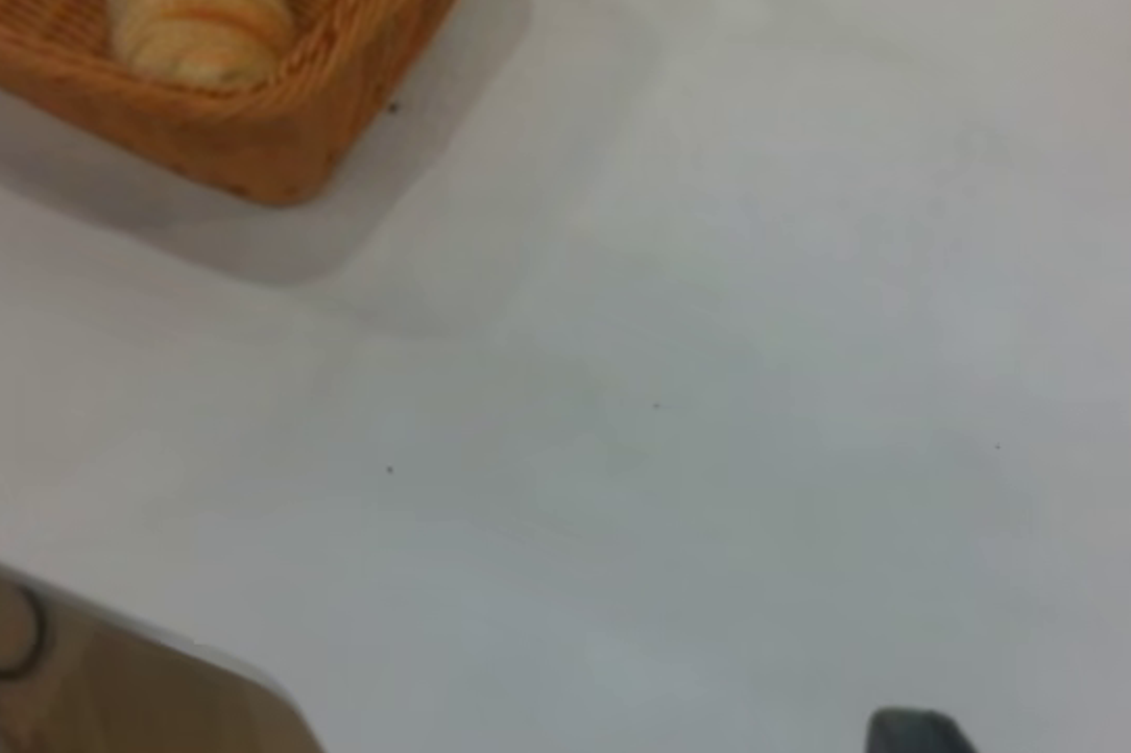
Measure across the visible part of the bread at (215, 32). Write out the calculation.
Real size ≈ 6.2 cm
Opposite edges: (111, 32), (293, 32)
Apparent size = 293 - 111 = 182 px
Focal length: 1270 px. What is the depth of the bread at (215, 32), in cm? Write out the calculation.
Distance = focal length * real size / apparent size = 1270 * 6.2 / 182 = 43.3 cm
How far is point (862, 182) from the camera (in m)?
0.54
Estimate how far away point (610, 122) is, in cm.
54.5
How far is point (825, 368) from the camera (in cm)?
49.8
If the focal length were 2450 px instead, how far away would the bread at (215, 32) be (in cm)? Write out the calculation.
Distance = focal length * real size / apparent size = 2450 * 6.2 / 182 = 83.5 cm
